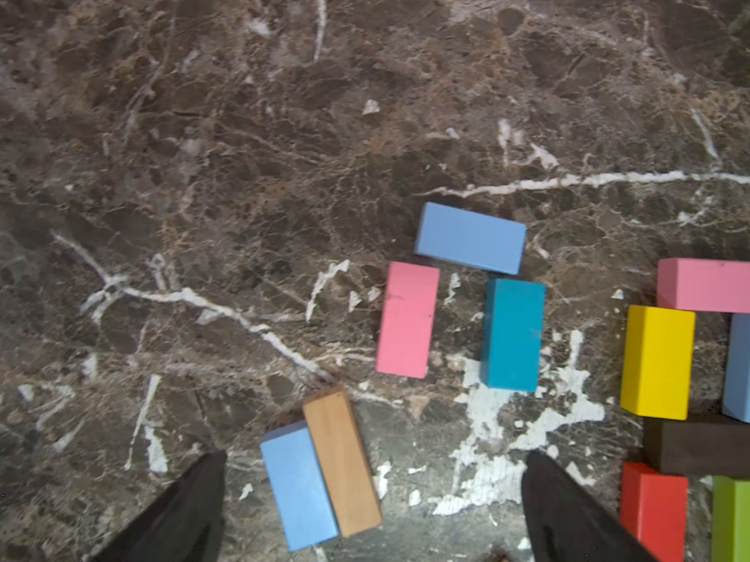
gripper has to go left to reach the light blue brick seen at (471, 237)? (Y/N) N
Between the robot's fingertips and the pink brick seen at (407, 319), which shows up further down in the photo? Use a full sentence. In the photo, the robot's fingertips appear further down.
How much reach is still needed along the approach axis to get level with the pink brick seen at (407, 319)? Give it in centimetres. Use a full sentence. The forward offset of the pink brick seen at (407, 319) from the gripper's fingertips along the gripper's pointing direction is 10.9 centimetres.
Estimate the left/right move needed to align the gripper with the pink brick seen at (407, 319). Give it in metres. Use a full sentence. The lateral move that lines the hand up with the pink brick seen at (407, 319) is 0.019 metres right.
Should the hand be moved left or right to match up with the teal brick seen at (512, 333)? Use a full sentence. The teal brick seen at (512, 333) lies to the gripper's right.
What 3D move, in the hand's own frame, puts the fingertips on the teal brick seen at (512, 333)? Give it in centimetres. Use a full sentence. The hand-frame displacement from the fingertips to the teal brick seen at (512, 333) is 8.0 centimetres right, 3.6 centimetres down and 10.7 centimetres forward.
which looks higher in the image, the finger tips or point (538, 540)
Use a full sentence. The finger tips are higher in the image.
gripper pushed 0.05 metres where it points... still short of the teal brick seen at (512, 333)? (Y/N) Y
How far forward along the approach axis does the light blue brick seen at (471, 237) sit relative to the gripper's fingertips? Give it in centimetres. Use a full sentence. Measured along the approach axis, the fingertips are short of the light blue brick seen at (471, 237) by 13.1 centimetres.
